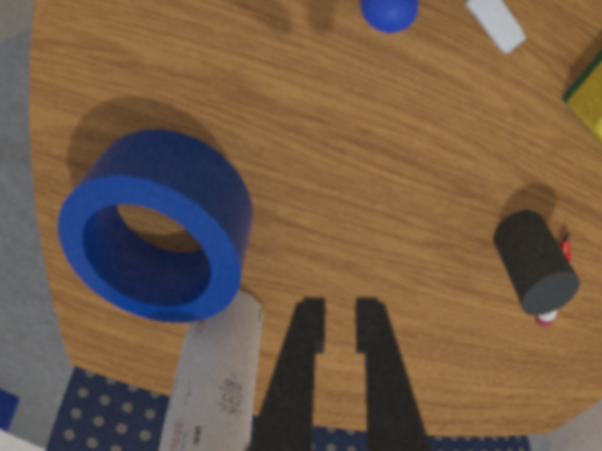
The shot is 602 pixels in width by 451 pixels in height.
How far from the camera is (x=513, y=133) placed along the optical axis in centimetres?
19.4

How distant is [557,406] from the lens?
0.44 metres

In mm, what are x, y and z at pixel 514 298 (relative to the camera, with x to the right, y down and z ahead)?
(171, 60, 283)

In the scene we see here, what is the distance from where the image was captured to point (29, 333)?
152.9 cm

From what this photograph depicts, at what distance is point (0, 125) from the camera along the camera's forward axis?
34.01 inches

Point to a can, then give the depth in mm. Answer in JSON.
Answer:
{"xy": [213, 397], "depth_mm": 211}

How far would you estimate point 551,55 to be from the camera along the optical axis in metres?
0.16

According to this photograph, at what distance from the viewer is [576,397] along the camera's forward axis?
425 mm

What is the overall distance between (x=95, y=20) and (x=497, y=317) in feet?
1.16

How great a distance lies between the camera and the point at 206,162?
20.0 centimetres

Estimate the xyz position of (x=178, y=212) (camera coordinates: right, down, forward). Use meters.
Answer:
(-0.057, -0.006, 0.179)

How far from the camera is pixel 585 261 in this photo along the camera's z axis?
25.5 centimetres

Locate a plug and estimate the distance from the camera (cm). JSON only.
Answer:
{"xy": [490, 11], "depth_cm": 14.8}

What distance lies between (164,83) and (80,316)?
0.813 ft

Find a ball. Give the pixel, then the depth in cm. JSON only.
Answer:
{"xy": [389, 4], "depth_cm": 13.7}
